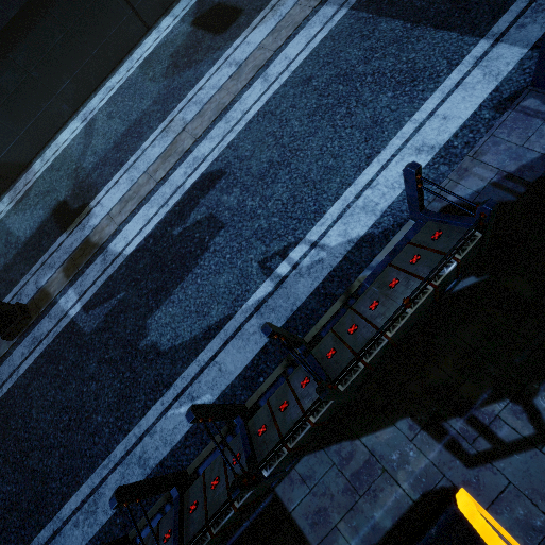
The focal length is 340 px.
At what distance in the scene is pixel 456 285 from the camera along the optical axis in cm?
411

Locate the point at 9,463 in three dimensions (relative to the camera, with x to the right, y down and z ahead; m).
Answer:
(-4.69, 3.40, 6.29)

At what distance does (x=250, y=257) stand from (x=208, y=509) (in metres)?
3.34

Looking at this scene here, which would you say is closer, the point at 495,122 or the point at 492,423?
the point at 492,423

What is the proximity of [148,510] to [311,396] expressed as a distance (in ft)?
10.1

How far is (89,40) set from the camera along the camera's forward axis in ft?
29.7

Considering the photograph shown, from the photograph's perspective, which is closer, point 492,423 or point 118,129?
point 492,423

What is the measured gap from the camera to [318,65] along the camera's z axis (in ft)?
21.0

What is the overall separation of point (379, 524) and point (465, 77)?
19.9ft

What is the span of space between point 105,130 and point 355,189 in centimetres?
721

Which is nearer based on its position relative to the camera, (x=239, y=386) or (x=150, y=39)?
(x=239, y=386)

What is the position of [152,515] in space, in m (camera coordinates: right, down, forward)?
(-1.63, 3.29, 4.80)

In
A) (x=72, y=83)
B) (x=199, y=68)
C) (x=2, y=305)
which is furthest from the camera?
(x=72, y=83)

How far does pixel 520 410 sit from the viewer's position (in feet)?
11.6

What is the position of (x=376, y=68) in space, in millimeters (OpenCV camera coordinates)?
(1827, -3576, 5771)

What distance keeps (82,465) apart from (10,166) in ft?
28.2

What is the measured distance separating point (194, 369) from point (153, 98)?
22.6 feet

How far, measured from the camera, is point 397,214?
4.75m

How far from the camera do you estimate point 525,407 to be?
138 inches

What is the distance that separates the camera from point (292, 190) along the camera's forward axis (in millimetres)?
5659

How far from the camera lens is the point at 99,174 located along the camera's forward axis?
826 cm

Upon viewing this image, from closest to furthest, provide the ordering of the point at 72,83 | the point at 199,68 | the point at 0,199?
1. the point at 199,68
2. the point at 72,83
3. the point at 0,199

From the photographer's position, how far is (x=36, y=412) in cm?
643
